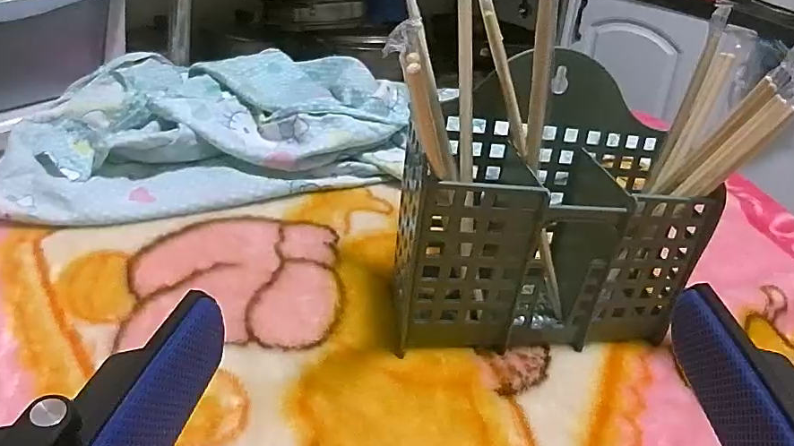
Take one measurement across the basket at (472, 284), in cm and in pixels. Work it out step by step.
Real size ≈ 15.1 cm
Edge pixels: (553, 92), (562, 344)
Apparent size = √((562 − 553)² + (344 − 92)²) = 252 px
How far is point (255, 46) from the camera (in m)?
0.99
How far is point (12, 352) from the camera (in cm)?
21.6
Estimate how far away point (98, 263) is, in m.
0.30
